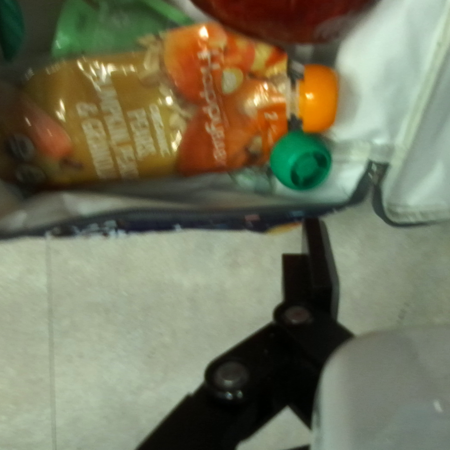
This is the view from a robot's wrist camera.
Question: Width across the orange cap at (317,98), please. Answer in cm. Answer in JSON.
Answer: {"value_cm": 2}

Question: how far between the orange cap at (317,98) and the green cap at (300,160)
Answer in cm. Answer in JSON.
Answer: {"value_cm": 3}

Question: Not the pixel distance, the real one: how far is the orange pouch at (108,126) from the green packet at (108,25) (cm)? Answer in JSON.
Answer: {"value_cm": 4}

